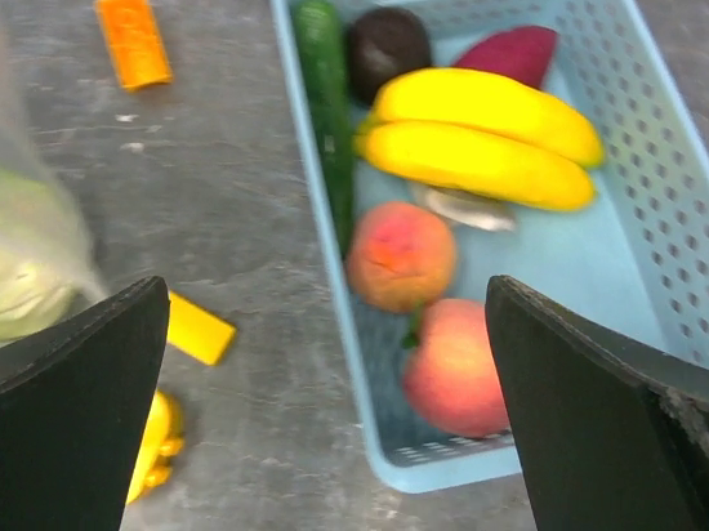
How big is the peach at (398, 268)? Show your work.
Physical size ≈ 5.9 cm
Opposite edges: (385, 310), (419, 208)
Apparent size = √((419 − 385)² + (310 − 208)²) = 108 px
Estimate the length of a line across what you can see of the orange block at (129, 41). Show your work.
Physical size ≈ 3.6 cm
Opposite edges: (109, 48), (159, 32)
Apparent size = √((159 − 109)² + (48 − 32)²) = 52 px
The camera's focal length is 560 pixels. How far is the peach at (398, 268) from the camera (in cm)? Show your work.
Distance = focal length × physical size ÷ apparent size = 560 × 5.9 ÷ 108 = 30.6 cm
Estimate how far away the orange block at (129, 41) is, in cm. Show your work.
Distance = focal length × physical size ÷ apparent size = 560 × 3.6 ÷ 52 = 38.8 cm
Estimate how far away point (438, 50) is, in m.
0.411
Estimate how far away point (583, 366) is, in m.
0.092
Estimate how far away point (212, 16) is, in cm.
42.3
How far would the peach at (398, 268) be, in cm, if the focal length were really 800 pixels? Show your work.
Distance = focal length × physical size ÷ apparent size = 800 × 5.9 ÷ 108 = 43.7 cm
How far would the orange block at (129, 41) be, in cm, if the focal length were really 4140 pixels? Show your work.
Distance = focal length × physical size ÷ apparent size = 4140 × 3.6 ÷ 52 = 286.6 cm
